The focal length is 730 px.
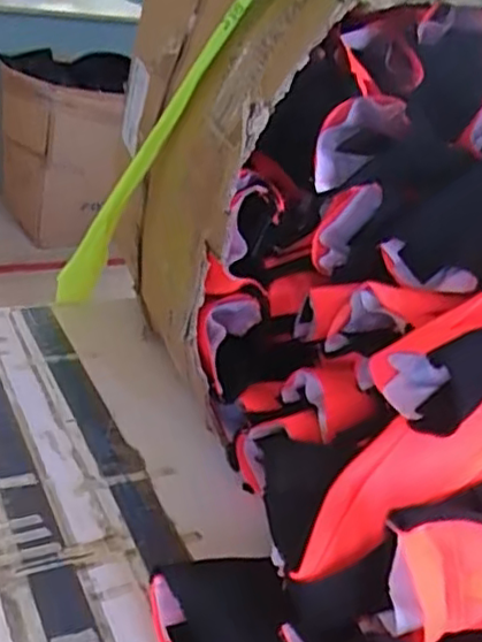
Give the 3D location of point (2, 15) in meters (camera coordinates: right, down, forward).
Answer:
(-0.863, -1.107, 2.596)

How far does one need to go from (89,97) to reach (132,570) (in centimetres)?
203.5

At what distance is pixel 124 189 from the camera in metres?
0.748

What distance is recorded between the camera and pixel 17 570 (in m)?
0.555

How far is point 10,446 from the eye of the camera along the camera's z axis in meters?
0.675

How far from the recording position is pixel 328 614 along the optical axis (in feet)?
1.674

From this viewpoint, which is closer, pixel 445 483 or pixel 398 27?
pixel 445 483

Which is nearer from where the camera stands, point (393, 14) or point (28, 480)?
point (28, 480)

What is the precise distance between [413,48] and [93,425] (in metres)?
0.480

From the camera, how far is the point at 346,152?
62.0 centimetres

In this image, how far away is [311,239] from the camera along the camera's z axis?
2.286ft

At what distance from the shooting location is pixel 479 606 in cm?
44.2

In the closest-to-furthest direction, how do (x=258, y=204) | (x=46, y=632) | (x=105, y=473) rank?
1. (x=46, y=632)
2. (x=258, y=204)
3. (x=105, y=473)

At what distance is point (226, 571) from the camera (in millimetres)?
543

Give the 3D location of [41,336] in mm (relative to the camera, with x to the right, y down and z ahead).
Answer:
(-234, 18, 838)

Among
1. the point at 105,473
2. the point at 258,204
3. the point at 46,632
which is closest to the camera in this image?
the point at 46,632

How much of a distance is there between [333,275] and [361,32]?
24.4cm

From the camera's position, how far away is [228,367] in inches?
28.63

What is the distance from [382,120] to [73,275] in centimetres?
42.5

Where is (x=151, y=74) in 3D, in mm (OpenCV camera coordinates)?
(-99, -270, 798)

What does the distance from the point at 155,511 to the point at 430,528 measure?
280mm

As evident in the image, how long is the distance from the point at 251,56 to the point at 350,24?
0.182 metres

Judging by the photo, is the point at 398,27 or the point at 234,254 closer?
the point at 234,254
